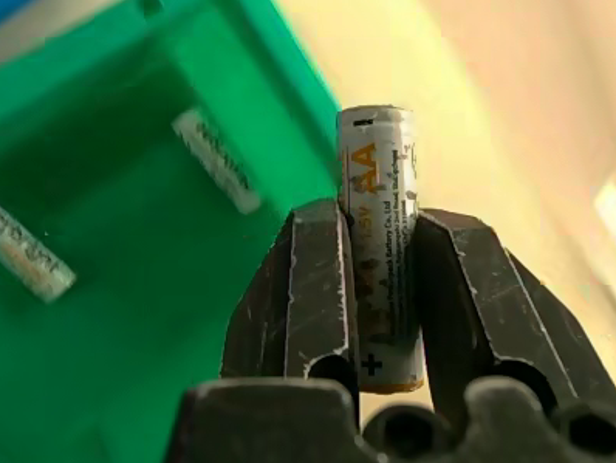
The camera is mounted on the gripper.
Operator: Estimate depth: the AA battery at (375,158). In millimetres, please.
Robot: 103 mm
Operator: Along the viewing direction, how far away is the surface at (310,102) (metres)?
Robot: 0.19 m
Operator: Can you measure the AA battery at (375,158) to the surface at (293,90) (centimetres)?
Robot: 10 cm
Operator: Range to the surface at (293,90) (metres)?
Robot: 0.19 m
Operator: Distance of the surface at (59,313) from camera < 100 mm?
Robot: no
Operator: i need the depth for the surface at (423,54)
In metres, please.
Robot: 0.28 m
